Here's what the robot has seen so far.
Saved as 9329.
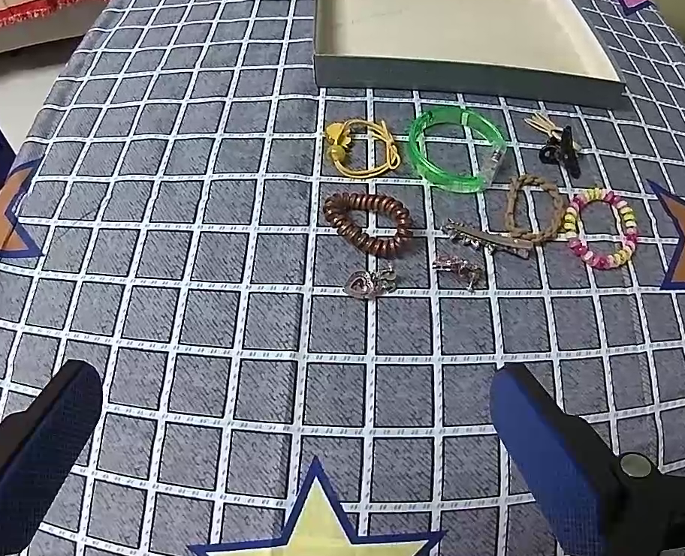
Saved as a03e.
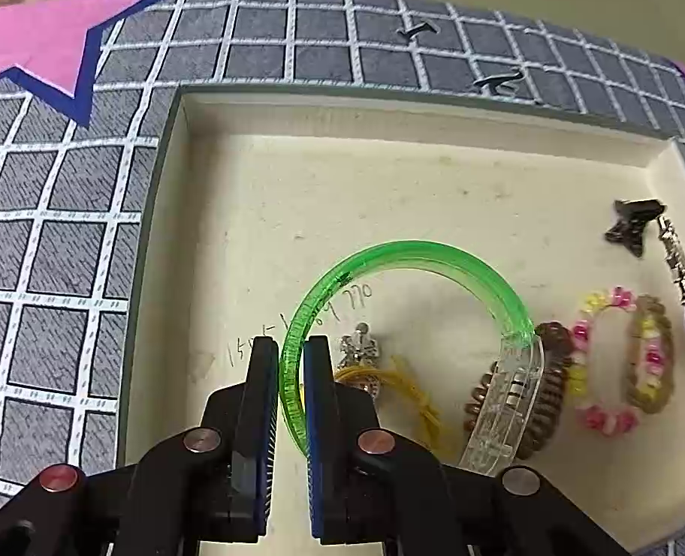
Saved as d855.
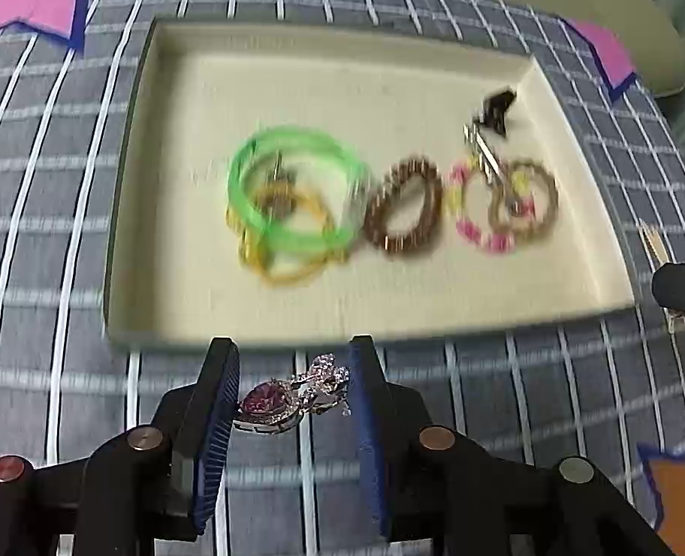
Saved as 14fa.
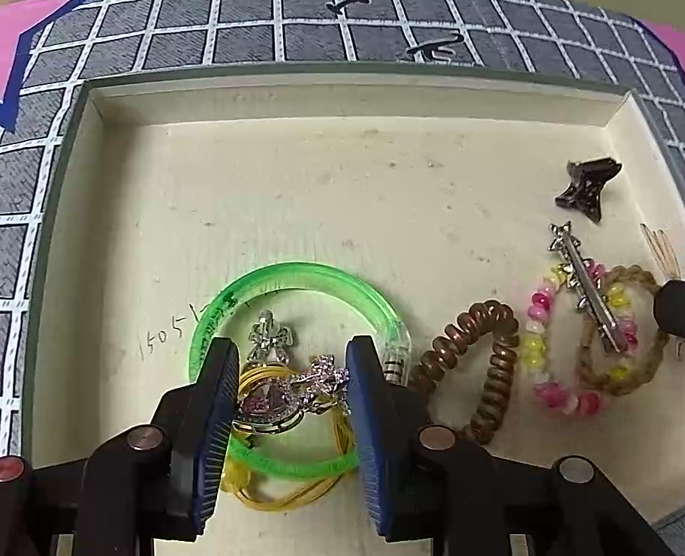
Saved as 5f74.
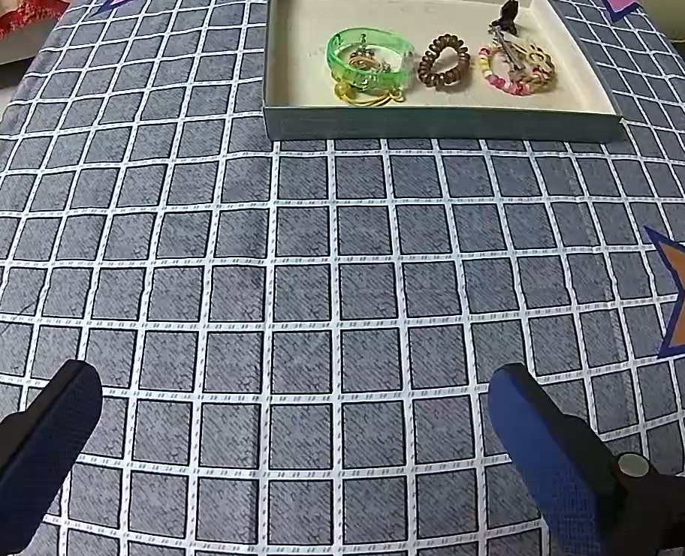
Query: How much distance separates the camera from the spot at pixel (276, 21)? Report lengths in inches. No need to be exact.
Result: 15
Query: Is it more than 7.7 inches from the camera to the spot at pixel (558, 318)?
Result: yes
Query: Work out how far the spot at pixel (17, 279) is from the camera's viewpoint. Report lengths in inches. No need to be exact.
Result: 11
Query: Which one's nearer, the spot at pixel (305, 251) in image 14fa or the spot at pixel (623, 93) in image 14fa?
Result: spot at pixel (305, 251) in image 14fa
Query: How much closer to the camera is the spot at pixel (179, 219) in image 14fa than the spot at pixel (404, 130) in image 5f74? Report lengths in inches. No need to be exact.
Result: 6
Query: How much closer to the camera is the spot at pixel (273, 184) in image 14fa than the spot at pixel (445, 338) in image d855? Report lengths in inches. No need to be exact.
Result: 2
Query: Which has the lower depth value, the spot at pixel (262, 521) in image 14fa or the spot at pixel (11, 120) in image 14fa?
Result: spot at pixel (262, 521) in image 14fa
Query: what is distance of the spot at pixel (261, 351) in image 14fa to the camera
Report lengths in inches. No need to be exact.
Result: 6
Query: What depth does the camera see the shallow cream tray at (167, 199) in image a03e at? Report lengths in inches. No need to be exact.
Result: 7
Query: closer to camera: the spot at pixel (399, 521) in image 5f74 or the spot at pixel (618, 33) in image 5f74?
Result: spot at pixel (399, 521) in image 5f74
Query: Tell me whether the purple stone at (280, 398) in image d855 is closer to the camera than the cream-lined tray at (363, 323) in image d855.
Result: yes
